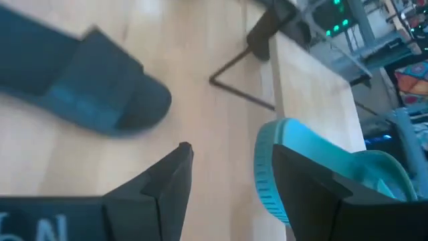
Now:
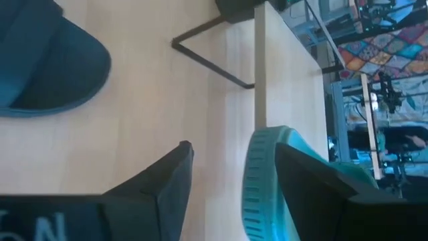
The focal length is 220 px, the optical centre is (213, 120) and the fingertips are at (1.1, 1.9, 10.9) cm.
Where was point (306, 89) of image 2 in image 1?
[333, 103]
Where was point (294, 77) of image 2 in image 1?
[317, 95]
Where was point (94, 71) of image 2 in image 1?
[160, 105]
